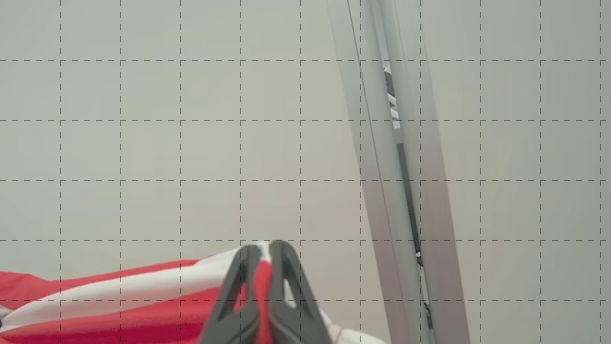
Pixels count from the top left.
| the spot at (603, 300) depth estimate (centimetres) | 33.9 |
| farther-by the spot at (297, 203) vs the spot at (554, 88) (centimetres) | 8.8 |
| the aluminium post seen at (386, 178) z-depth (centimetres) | 39.8 |
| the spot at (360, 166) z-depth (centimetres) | 40.6 |
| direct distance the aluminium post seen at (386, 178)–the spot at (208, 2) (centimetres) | 27.1 |
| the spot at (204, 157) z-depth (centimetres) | 48.2 |
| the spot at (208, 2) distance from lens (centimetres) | 46.6 |
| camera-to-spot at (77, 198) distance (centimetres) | 58.1 |
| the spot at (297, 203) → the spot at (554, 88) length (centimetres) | 23.9 |
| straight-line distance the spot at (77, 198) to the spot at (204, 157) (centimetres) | 24.6 |
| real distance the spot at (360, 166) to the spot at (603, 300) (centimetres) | 22.2 |
